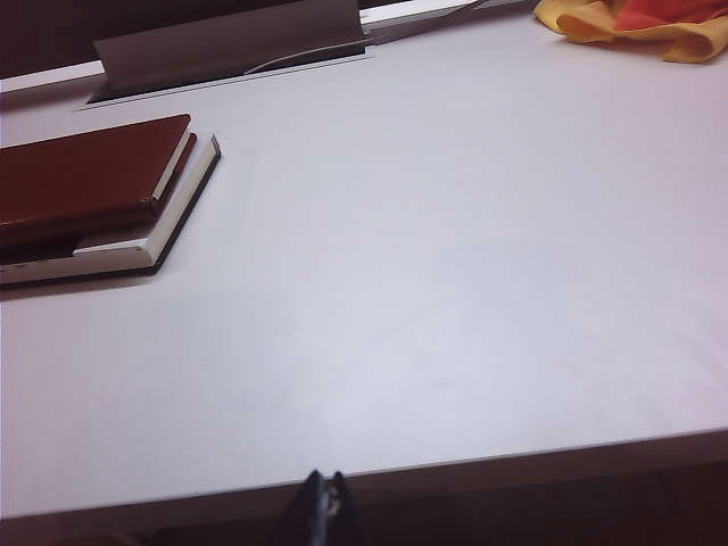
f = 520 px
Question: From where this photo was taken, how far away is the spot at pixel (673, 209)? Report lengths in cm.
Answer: About 32.1 cm from the camera.

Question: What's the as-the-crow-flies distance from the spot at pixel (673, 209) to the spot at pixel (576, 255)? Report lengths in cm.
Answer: They're about 7.4 cm apart.

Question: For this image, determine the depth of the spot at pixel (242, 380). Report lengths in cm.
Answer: The camera is 27.1 cm from the spot at pixel (242, 380).

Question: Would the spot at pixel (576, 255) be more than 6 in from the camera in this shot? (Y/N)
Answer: Y.

